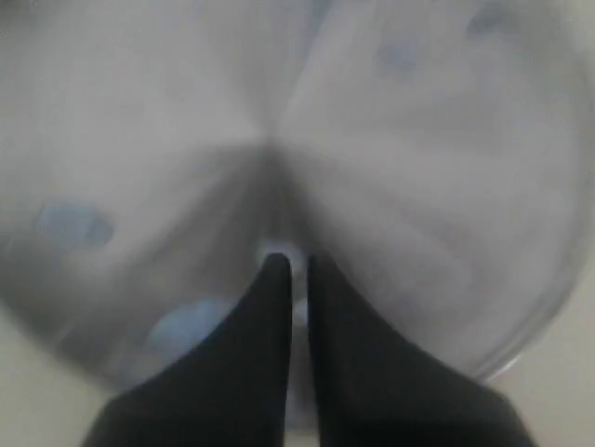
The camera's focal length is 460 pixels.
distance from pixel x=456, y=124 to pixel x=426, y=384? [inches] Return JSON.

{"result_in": 3.9}

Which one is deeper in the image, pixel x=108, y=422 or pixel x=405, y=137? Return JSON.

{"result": "pixel x=405, y=137"}

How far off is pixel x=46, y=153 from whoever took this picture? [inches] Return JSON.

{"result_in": 5.3}

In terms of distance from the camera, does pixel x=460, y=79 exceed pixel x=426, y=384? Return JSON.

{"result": true}

